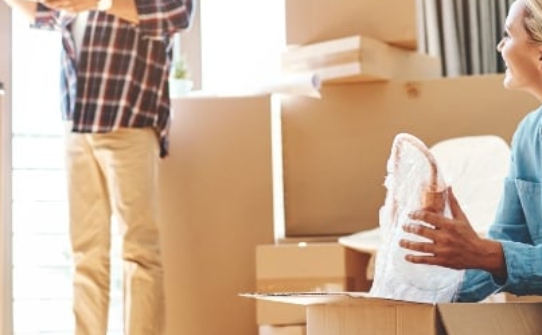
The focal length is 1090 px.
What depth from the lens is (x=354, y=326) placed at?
5.72 ft

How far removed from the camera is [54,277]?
3.41 meters

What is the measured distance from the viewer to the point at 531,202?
70.0 inches

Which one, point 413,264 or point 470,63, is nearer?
point 413,264

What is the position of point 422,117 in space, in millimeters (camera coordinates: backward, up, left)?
(-3200, 146, -447)

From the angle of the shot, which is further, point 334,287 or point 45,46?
point 45,46

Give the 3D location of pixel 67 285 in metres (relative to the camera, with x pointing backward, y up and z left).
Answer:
(-3.42, -0.37, 0.64)

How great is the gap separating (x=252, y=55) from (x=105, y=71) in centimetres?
103

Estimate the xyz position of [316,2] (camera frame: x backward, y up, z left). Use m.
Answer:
(-3.21, 0.49, -0.13)

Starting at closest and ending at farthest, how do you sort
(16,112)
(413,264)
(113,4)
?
1. (413,264)
2. (113,4)
3. (16,112)

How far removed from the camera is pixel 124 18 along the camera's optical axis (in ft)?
9.32

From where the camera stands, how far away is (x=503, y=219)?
182 cm

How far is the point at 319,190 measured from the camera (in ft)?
10.4

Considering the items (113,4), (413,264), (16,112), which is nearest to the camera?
(413,264)

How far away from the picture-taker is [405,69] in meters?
3.26

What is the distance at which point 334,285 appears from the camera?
2.87 metres

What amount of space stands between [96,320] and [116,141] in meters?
0.49

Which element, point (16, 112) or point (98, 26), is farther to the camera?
point (16, 112)

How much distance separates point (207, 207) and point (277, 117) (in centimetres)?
37

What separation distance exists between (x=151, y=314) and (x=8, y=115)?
92 centimetres

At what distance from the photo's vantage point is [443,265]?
1.48 m

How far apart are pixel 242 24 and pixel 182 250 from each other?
1.03 metres

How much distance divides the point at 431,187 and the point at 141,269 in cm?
141
